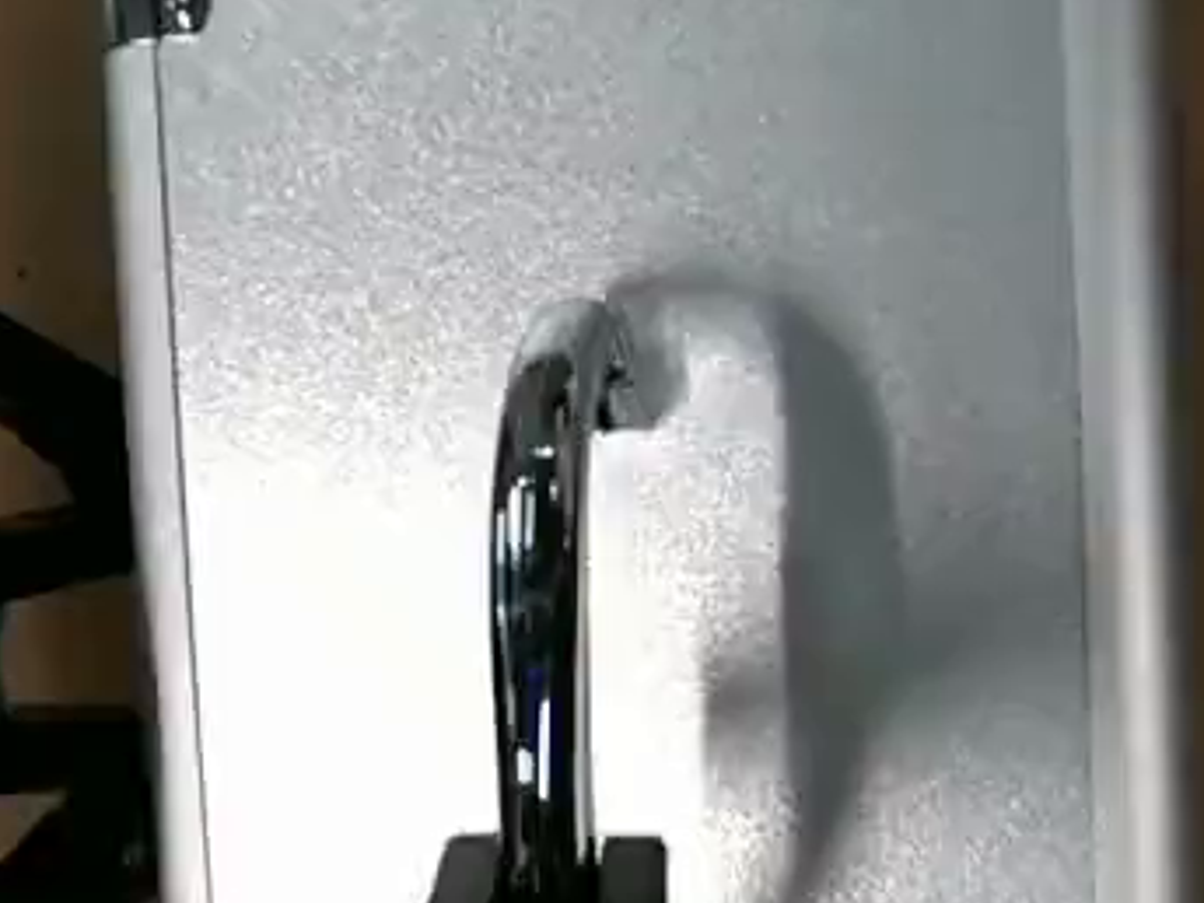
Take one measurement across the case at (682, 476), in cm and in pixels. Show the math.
True size: about 15.0 cm
Edge pixels: (138, 496), (1167, 460)
Apparent size = sqrt((1167 - 138)^2 + (496 - 460)^2) = 1030 px
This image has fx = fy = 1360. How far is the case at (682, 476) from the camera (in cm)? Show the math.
Distance from the camera = focal length * true size / apparent size = 1360 * 15.0 / 1030 = 19.8 cm
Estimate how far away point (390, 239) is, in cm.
19.7
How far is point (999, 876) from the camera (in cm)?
18.2
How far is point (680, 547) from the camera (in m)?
0.19
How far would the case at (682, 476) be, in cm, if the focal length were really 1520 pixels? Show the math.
Distance from the camera = focal length * true size / apparent size = 1520 * 15.0 / 1030 = 22.1 cm
